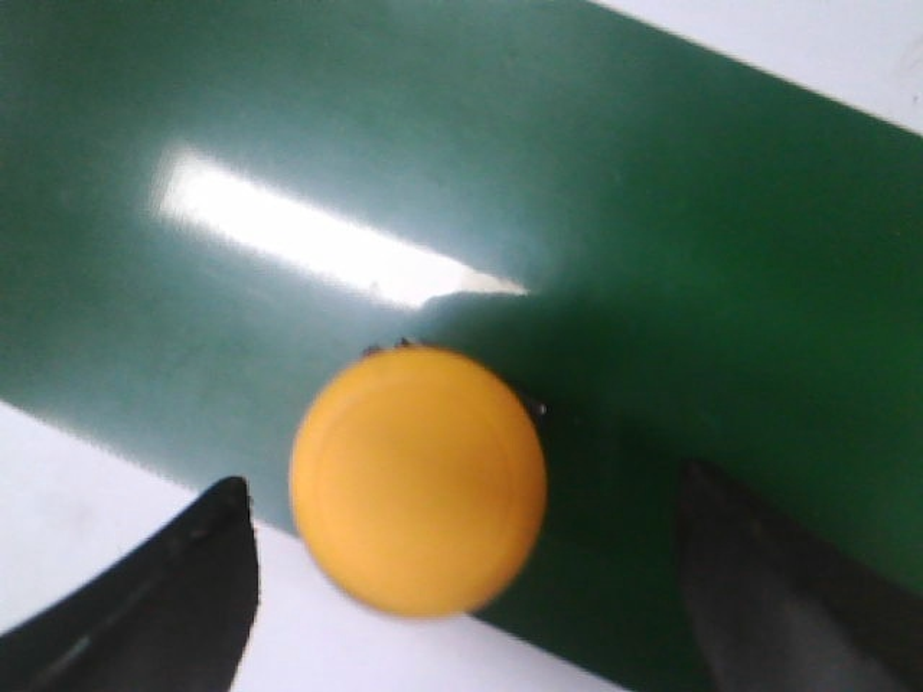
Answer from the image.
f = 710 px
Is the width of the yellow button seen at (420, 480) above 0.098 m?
no
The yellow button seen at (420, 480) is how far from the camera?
It's about 116 mm away.
